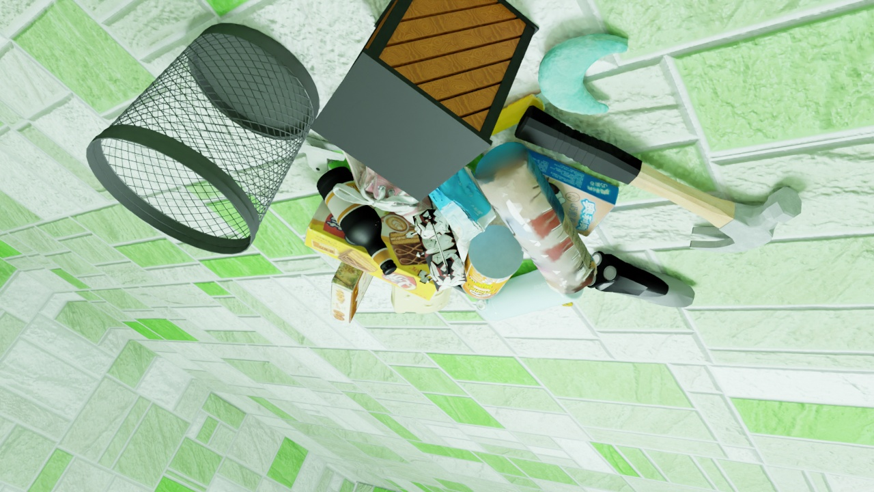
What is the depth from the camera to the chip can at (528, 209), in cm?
80.6
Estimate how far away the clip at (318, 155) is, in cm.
97.0
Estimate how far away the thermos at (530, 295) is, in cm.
104.8
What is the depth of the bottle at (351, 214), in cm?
95.7
